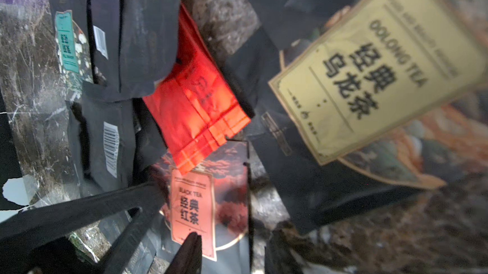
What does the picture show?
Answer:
Several dark and red tea packets with Chinese and English labels lie on a mottled stone-like surface, with dark gripper parts in view.
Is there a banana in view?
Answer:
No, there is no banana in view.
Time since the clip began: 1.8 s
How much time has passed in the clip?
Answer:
1.8 s
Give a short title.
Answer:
Tea packets on a mottled surface
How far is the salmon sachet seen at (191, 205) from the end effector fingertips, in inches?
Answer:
around 1.6 in
